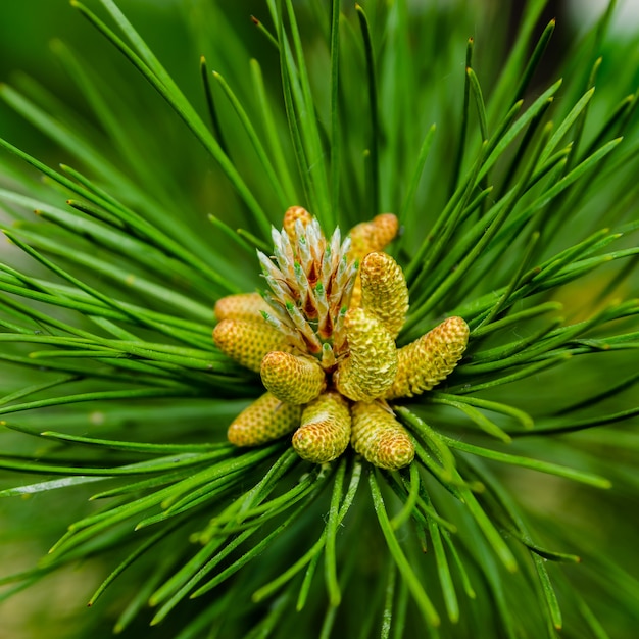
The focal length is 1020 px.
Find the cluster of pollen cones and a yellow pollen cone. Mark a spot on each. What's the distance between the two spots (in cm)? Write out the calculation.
Cluster of pollen cones: at (332, 343), depth ≈ 17.6 cm
Yellow pollen cone: at (366, 358), depth ≈ 15.8 cm
Gap in the image plane ≈ 0.6 cm
Depth gap = 17.6 - 15.8 = 1.8 cm
Distance = √(gap in the image plane² + depth gap²) = √(0.6² + 1.8²) = 1.9 cm
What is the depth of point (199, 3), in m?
0.22
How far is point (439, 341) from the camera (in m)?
0.16
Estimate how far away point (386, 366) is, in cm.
15.9
